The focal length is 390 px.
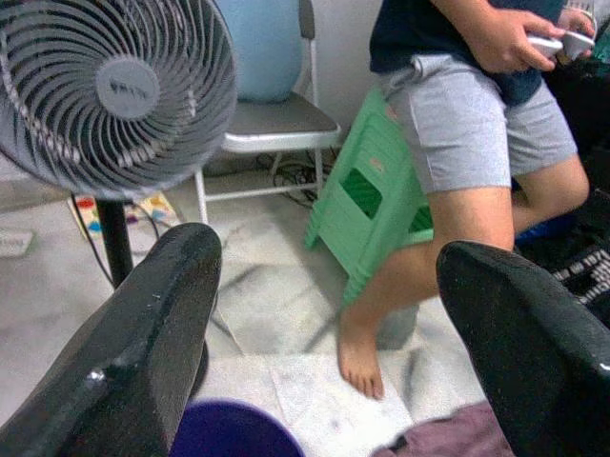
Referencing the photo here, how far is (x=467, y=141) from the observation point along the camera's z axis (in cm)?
65.2

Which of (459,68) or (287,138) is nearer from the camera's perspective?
(459,68)

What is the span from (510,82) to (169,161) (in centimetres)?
63.2

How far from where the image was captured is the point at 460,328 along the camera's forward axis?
9.4 cm

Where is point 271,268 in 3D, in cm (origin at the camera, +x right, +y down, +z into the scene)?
(-10.6, 11.4, 114.0)

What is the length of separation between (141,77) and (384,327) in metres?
0.861

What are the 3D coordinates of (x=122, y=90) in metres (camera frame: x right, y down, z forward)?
(-0.187, -0.141, 0.391)

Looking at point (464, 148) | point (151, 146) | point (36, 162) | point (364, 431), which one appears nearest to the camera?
point (36, 162)

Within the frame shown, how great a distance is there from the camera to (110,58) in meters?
0.375

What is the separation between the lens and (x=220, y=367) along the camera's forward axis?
88.8 centimetres

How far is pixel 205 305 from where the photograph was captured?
0.299 feet

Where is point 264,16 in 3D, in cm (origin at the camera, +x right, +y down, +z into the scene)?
(-11.4, -56.8, 102.9)

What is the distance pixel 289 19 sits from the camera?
1070 mm

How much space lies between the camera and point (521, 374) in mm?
70

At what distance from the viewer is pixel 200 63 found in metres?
0.432

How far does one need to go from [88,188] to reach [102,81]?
0.116 meters

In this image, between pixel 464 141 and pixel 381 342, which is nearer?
pixel 464 141

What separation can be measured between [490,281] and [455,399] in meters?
1.028

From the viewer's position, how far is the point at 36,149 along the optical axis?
37.6cm

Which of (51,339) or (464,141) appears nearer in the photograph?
(464,141)

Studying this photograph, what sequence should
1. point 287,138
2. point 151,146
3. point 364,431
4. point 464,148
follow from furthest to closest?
point 287,138 > point 364,431 > point 464,148 > point 151,146

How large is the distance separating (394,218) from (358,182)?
0.562 feet

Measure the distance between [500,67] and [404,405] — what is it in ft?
2.456
